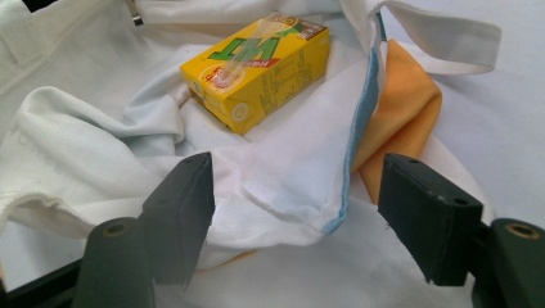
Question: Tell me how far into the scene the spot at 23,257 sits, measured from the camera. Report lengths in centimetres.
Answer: 16.8 cm.

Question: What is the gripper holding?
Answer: The gripper's jaws are open and don't appear to be gripping anything, though they are right over the white fabric.

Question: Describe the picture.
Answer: A robot gripper with dark jaws is over rumpled white fabric with blue trim and an orange part, and a small yellow drink carton lies on top of the fabric.

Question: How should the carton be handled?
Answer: Grip its sides gently, without squeezing.

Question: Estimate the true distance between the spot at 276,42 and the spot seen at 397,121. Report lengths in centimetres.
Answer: 11.0 cm.

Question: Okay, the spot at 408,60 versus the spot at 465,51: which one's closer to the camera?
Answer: The spot at 465,51.

